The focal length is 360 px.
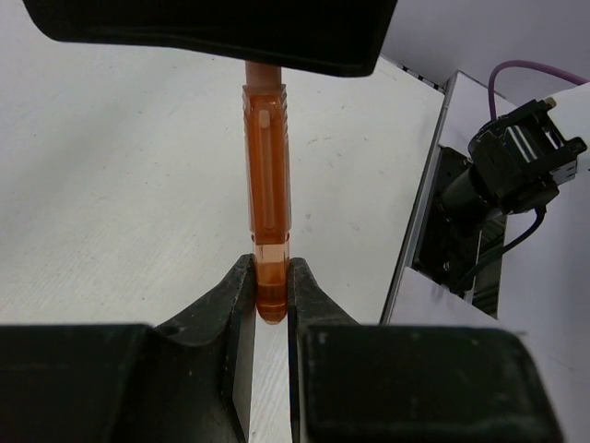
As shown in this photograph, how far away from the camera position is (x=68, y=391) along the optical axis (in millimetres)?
31

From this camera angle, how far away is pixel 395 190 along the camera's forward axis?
43.2 centimetres

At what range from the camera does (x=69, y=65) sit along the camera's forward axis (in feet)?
1.237

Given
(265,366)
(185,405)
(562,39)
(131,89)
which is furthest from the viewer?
(562,39)

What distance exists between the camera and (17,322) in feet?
0.855

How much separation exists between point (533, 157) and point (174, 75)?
37.7 cm

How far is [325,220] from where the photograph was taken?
0.383 metres

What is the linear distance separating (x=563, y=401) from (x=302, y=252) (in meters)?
0.313

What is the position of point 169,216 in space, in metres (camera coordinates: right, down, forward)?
(-0.110, -0.008, 0.333)

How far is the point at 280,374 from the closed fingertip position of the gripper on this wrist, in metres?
0.182

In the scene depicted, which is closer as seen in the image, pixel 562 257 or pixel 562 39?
pixel 562 257

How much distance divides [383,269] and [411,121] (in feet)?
0.794

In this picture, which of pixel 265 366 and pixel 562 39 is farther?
pixel 562 39

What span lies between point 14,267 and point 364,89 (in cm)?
45.2

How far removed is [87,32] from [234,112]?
0.344 metres

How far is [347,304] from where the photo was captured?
0.345 meters

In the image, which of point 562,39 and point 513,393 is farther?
point 562,39

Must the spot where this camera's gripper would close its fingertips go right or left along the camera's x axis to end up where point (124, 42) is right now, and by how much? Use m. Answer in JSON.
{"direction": "left", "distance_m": 0.034}

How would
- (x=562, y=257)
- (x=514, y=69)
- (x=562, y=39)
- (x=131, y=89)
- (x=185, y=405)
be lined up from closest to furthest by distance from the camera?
(x=185, y=405), (x=131, y=89), (x=562, y=257), (x=562, y=39), (x=514, y=69)

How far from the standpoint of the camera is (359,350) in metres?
0.033

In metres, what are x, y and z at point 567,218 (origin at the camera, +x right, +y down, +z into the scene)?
(0.401, -0.010, 0.513)

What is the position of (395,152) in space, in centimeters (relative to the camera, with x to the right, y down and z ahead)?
(13.7, -9.3, 46.3)

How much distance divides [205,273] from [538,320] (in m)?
0.381

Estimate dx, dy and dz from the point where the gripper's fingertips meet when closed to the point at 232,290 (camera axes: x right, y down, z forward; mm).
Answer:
(-11, 2, -45)

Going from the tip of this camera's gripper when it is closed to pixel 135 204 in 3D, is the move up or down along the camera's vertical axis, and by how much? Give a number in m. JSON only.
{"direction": "up", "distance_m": 0.035}

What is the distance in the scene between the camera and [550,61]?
1.750ft

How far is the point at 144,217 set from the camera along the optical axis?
326 mm
